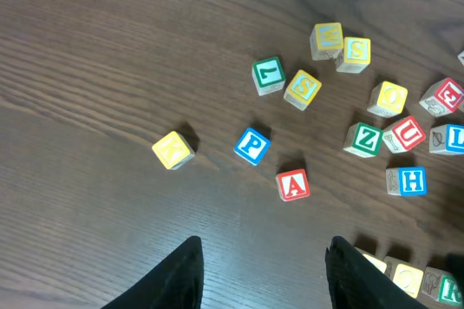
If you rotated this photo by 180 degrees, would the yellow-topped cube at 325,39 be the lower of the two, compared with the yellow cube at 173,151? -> yes
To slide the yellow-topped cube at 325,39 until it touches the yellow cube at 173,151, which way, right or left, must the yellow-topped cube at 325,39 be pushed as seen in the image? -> left
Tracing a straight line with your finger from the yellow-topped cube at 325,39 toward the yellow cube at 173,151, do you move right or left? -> left
